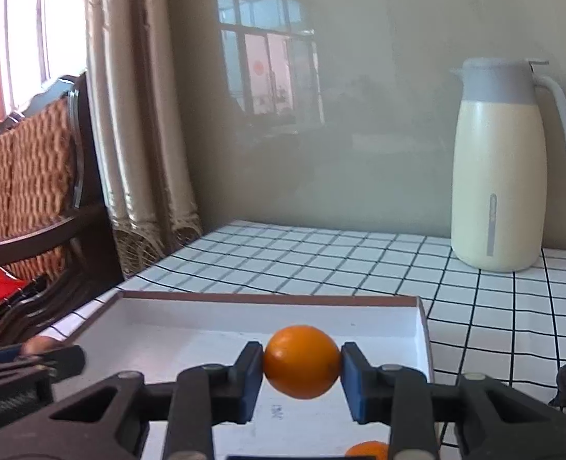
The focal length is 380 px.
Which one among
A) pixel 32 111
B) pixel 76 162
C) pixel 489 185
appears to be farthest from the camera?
pixel 32 111

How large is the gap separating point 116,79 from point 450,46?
0.59 metres

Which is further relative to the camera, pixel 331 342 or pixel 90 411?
pixel 331 342

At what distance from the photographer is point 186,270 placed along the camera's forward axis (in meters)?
0.57

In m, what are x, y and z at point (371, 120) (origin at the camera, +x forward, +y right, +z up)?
(0.591, 0.140, 0.177)

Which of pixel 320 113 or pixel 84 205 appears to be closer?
pixel 320 113

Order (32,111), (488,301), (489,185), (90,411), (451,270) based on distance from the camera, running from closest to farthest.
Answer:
(90,411), (488,301), (489,185), (451,270), (32,111)

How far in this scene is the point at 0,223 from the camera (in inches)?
44.16

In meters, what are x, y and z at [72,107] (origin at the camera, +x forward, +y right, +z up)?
(0.784, -0.498, 0.295)

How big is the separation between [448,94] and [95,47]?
66.5 cm

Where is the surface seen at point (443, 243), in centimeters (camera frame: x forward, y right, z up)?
(54.5, 24.0, -1.8)

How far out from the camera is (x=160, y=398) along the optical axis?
87mm

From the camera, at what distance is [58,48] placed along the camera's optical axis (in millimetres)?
1170

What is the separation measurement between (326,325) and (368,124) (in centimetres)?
36.4

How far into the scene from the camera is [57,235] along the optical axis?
2.348ft

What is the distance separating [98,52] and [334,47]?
1.530 feet

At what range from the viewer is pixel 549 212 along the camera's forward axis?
48.0 centimetres

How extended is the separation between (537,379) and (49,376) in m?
0.35

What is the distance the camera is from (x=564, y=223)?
0.47m

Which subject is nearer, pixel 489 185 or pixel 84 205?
pixel 489 185

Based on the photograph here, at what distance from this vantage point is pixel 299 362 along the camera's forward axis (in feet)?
0.42

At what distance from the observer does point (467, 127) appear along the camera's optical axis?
1.397 feet

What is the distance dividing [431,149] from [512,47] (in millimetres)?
209
